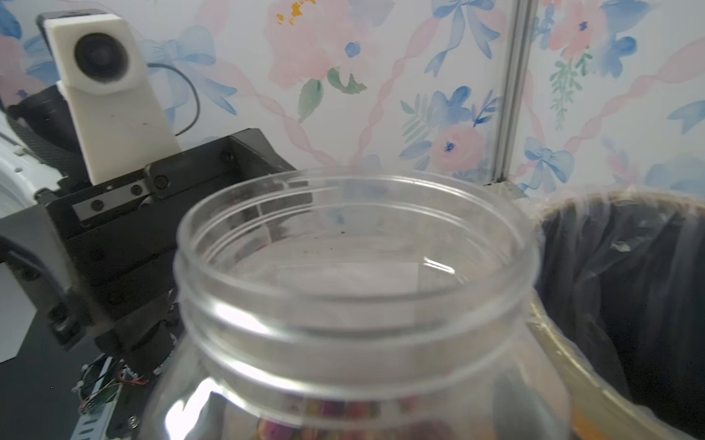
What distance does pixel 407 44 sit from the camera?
2.138 feet

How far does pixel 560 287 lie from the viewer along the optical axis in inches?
12.25

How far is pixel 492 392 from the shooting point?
62mm

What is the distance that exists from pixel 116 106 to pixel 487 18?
72.0 cm

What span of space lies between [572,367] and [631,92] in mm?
512

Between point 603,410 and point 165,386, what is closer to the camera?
point 165,386

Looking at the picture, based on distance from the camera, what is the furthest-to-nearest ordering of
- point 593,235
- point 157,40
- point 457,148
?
point 457,148 > point 157,40 > point 593,235

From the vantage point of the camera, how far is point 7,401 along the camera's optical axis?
497mm

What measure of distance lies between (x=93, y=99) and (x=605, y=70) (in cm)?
68.4

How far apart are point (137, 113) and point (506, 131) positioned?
0.786m

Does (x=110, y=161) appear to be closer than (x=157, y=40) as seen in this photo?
Yes

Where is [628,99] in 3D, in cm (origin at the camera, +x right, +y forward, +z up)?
(44.0, 48.9, 17.9)

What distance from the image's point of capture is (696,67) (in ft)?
1.300

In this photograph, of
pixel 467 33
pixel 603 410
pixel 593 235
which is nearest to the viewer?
pixel 603 410

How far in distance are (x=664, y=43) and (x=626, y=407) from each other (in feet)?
1.681

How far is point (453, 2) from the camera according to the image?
24.72 inches

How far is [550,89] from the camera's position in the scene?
2.100ft

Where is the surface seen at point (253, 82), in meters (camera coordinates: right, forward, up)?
(-0.194, 0.634, 0.255)

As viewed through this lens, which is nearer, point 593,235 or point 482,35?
point 593,235

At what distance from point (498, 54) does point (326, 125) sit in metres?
0.413

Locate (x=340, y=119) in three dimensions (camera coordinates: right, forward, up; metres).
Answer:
(-0.027, 0.704, 0.208)

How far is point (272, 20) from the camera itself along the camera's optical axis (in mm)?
584

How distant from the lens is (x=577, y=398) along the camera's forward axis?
0.177m
